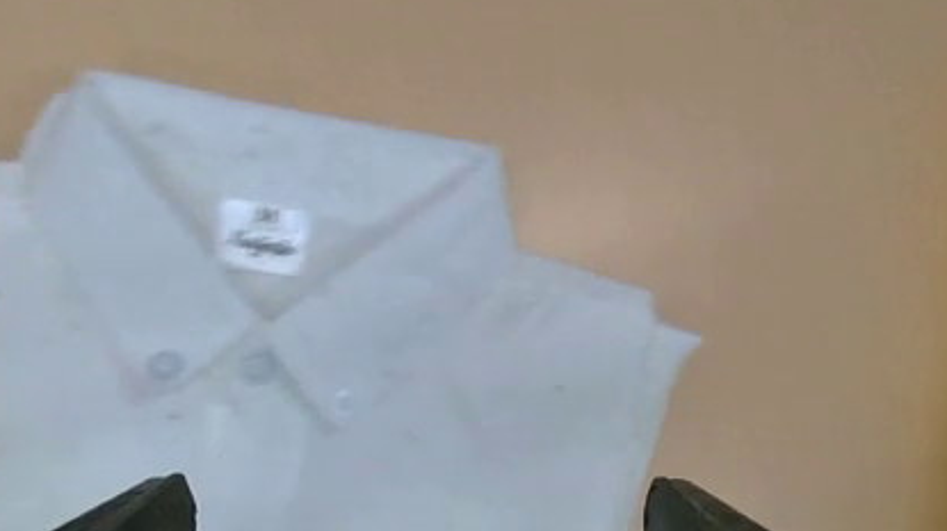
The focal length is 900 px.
The small button at pixel (163, 363): left or right of the hand?
Answer:
Left.
is the gripper right of the shirt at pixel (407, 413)
Answer yes or no.
Answer:
Yes.
What's the camera depth reading for the shirt?
Answer:
34.0 centimetres.
